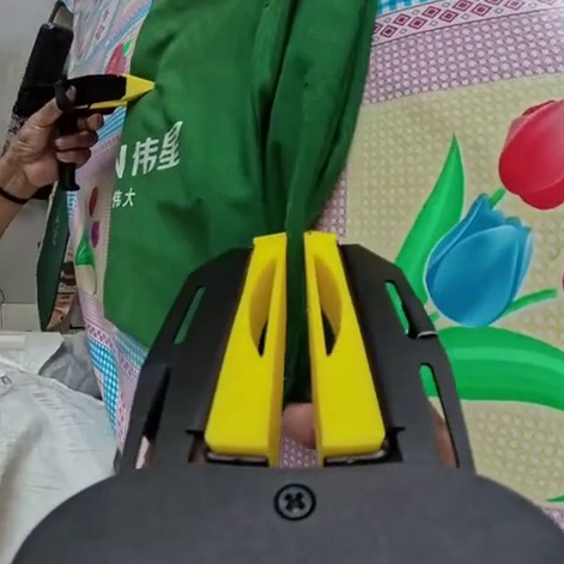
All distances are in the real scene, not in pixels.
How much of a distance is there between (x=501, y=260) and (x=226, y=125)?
0.754 feet

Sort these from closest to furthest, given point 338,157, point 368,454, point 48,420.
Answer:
point 368,454 < point 338,157 < point 48,420

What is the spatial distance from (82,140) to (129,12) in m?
0.45

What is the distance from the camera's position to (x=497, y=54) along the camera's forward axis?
139 millimetres

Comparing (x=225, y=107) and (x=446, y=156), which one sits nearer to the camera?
(x=446, y=156)

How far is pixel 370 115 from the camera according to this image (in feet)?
0.65

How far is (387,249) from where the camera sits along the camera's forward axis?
0.19 m

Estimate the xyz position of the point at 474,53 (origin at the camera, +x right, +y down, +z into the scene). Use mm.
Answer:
(113, -133, 148)

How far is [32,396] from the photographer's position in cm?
46.6

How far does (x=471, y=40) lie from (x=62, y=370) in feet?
2.30

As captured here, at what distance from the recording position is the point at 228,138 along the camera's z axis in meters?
0.26

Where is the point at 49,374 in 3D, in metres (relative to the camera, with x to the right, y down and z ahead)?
(-0.407, 0.169, 0.507)

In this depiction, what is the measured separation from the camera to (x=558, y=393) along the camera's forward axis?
12.5 cm

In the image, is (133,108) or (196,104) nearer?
(196,104)

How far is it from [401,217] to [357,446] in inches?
5.96

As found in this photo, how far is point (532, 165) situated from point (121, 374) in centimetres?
47.1

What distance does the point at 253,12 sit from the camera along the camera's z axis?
9.79 inches

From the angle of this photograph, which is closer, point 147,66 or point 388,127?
point 388,127

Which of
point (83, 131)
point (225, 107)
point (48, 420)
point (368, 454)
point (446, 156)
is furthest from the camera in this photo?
point (48, 420)

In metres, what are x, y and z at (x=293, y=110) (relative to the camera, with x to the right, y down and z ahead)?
(0.007, -0.118, 0.214)

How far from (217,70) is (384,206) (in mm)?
216

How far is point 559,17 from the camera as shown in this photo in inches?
4.27

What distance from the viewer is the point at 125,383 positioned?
1.315ft
